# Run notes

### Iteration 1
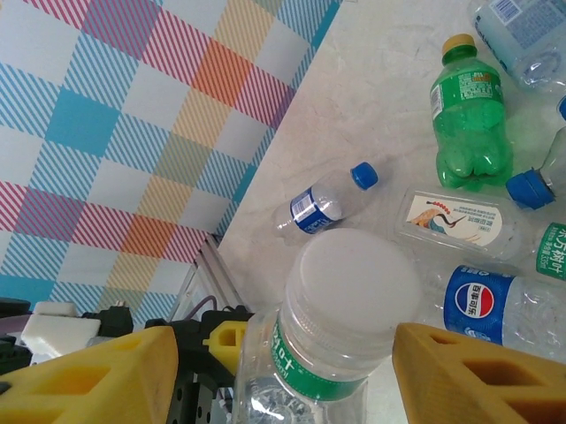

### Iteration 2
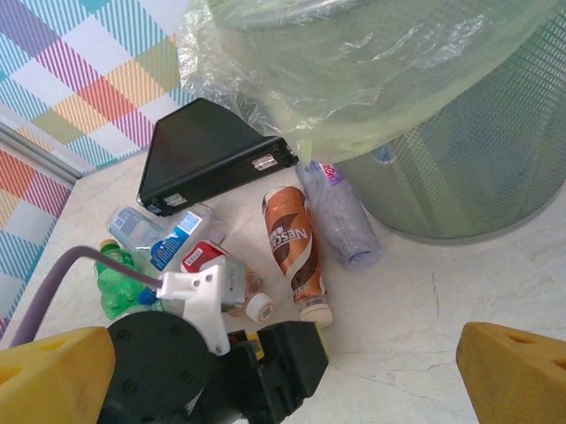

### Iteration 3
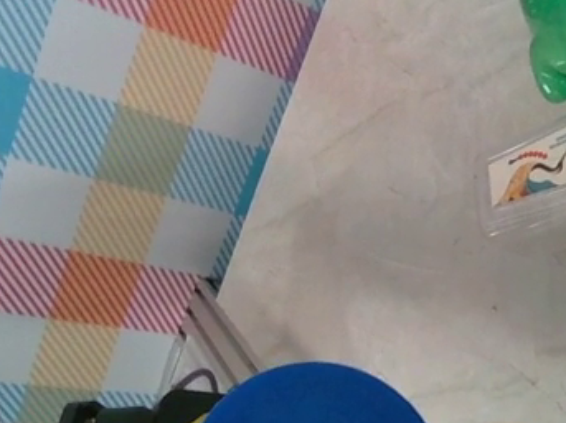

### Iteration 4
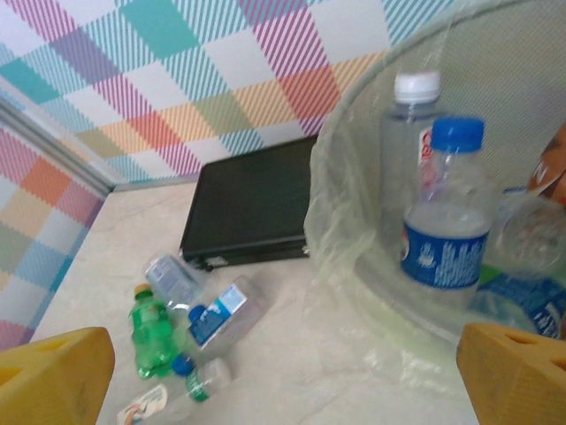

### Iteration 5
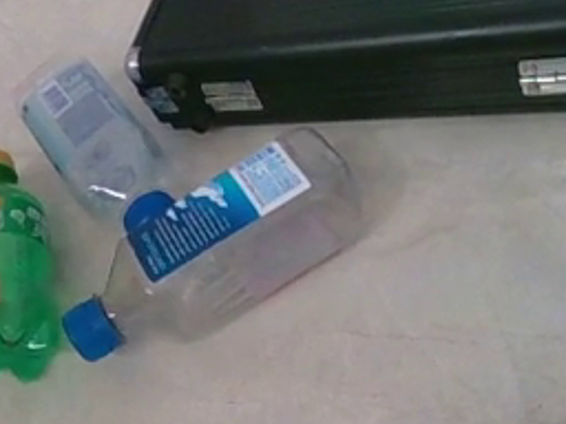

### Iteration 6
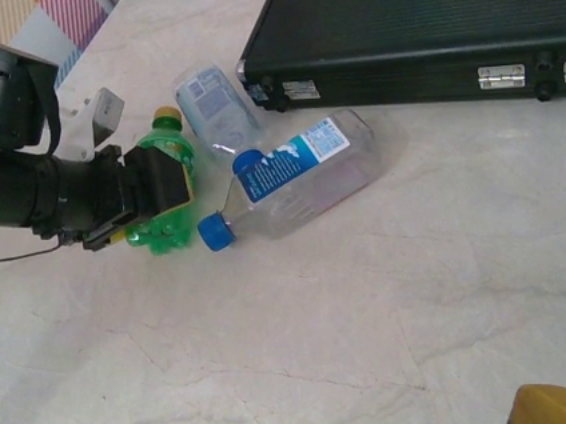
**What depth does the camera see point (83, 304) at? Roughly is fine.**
The scene depth at point (83, 304) is 51 centimetres.

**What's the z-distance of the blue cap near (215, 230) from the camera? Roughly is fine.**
The blue cap near (215, 230) is at a depth of 43 centimetres.

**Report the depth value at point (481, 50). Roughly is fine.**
Relative to the camera, point (481, 50) sits at a depth of 40 centimetres.

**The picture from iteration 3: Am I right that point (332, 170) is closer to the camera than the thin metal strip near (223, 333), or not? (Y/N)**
Y

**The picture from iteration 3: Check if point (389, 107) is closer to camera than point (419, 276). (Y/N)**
N

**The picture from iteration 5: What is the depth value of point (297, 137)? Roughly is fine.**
Looking through the camera, point (297, 137) is about 45 centimetres away.

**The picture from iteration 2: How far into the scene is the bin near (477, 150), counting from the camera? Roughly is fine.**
In camera coordinates, the bin near (477, 150) has a depth of 22 centimetres.

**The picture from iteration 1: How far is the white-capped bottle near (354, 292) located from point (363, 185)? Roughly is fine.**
The segment joining the white-capped bottle near (354, 292) and point (363, 185) has a length of 33 centimetres.

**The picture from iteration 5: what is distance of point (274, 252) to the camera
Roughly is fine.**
The camera sees point (274, 252) at a depth of 43 centimetres.

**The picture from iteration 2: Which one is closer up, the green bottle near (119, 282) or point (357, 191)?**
Between the green bottle near (119, 282) and point (357, 191), the one more in the foreground is point (357, 191).

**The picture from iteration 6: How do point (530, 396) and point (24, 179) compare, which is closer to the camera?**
Between point (530, 396) and point (24, 179), the one more in the foreground is point (530, 396).

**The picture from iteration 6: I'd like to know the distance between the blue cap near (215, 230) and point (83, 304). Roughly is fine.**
Between the blue cap near (215, 230) and point (83, 304), the distance is 18 centimetres.

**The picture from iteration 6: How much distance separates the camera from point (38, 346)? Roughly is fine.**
The z-distance from the camera to point (38, 346) is 50 centimetres.

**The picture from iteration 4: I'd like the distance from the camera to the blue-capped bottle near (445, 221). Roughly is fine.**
The camera sees the blue-capped bottle near (445, 221) at a depth of 23 centimetres.

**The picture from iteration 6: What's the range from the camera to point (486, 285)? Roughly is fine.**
Measured from the camera, point (486, 285) is 37 centimetres away.

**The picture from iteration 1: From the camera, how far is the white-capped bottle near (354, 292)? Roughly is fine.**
The white-capped bottle near (354, 292) has a depth from the camera of 9 centimetres.

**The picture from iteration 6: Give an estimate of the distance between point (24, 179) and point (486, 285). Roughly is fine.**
As the crow flies, point (24, 179) to point (486, 285) is 33 centimetres.

